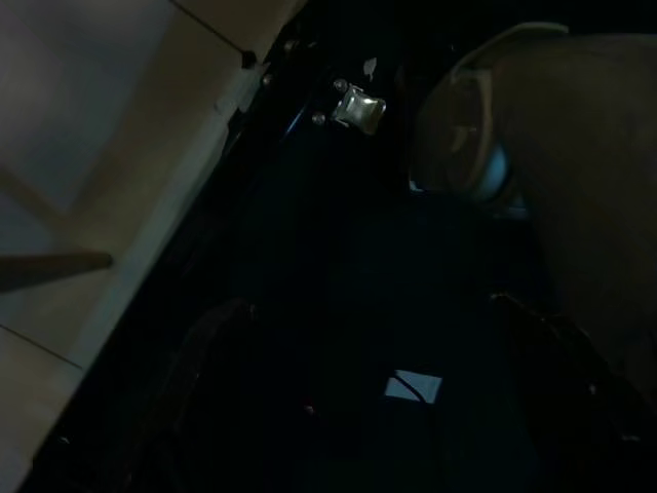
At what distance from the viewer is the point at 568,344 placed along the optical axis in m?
0.082

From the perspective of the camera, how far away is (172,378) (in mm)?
81

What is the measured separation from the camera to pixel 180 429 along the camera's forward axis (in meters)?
0.069

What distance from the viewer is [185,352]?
8.8 centimetres

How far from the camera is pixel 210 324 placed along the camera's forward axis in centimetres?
9.7

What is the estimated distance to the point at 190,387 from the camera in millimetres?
78
